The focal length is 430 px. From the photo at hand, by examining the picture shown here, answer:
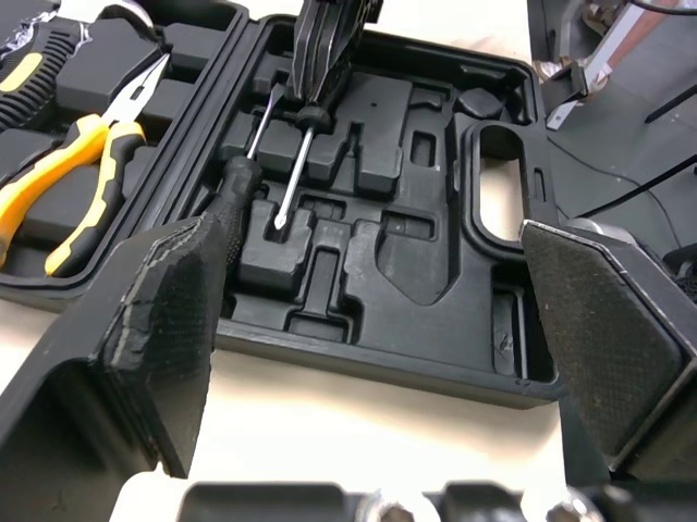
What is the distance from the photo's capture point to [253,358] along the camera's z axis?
0.186 m

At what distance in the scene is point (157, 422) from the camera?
6.1 centimetres

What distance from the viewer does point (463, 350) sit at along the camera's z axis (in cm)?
18.4

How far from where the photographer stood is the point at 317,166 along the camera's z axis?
0.231 meters

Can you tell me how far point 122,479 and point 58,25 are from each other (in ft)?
1.010

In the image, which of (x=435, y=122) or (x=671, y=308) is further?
(x=435, y=122)

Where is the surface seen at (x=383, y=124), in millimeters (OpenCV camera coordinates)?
(20, -80, 254)

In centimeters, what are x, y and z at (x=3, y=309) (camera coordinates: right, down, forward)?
(-15.1, 2.2, 18.4)

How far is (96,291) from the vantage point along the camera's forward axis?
6.2 cm

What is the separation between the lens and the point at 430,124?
0.278 metres

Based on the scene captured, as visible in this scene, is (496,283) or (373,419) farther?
(496,283)

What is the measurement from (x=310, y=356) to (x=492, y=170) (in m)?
0.166

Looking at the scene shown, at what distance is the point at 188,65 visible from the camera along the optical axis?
25.6 cm

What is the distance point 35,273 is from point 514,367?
21.8 cm

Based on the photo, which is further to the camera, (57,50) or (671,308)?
(57,50)

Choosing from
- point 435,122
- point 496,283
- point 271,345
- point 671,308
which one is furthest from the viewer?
point 435,122

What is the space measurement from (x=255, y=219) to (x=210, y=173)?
0.036 meters

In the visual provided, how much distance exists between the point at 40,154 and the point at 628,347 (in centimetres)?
25.7

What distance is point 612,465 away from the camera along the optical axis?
0.229 feet

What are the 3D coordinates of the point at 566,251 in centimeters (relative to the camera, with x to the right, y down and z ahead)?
(4.2, -0.2, 8.2)

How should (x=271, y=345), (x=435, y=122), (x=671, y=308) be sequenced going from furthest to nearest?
(x=435, y=122) → (x=271, y=345) → (x=671, y=308)

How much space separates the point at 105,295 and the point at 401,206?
191 millimetres

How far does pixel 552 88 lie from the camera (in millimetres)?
274
